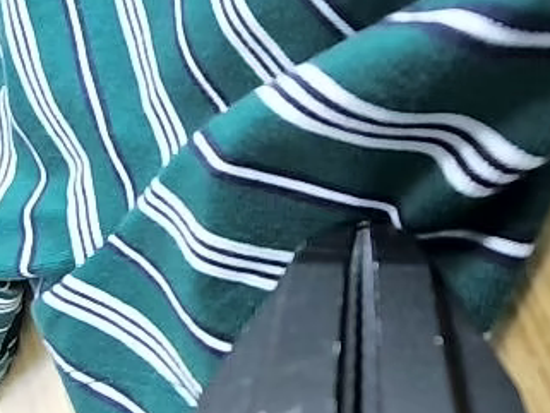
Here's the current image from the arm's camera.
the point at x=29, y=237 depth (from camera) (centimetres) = 19
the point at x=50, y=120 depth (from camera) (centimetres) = 17
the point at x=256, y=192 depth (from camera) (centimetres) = 10
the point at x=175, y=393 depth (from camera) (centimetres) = 14
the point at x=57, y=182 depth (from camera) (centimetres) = 18
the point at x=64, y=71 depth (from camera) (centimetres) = 16
